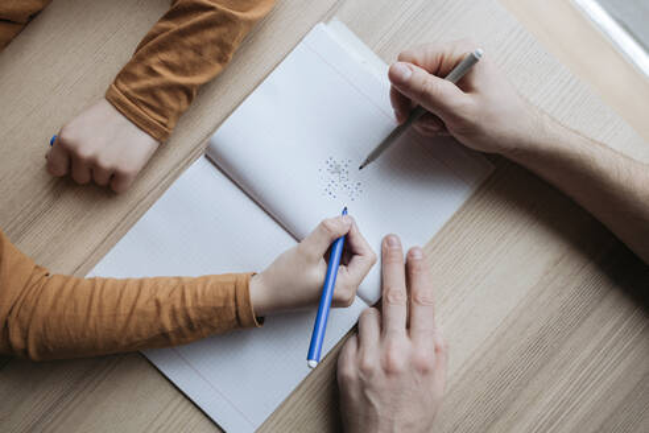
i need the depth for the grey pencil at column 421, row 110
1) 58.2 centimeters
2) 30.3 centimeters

1

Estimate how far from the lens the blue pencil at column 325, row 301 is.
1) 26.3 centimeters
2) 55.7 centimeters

2

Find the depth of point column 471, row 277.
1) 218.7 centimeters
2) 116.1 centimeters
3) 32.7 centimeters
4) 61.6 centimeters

4

